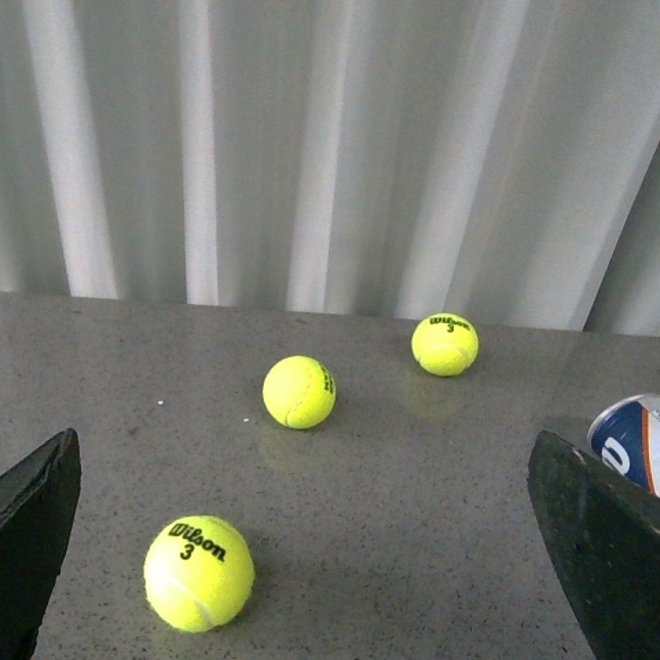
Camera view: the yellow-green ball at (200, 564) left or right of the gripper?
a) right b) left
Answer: b)
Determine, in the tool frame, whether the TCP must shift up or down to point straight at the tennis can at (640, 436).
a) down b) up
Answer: a)
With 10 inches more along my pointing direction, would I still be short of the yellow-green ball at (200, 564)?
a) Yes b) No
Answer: b)
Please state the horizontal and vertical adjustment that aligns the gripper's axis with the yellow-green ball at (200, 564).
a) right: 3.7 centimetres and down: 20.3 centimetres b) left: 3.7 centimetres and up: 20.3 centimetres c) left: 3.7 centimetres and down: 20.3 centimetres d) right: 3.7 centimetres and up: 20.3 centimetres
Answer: c)
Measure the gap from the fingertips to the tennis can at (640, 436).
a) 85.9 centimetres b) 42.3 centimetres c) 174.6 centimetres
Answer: b)
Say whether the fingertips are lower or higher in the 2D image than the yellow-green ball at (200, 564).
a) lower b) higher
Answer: b)
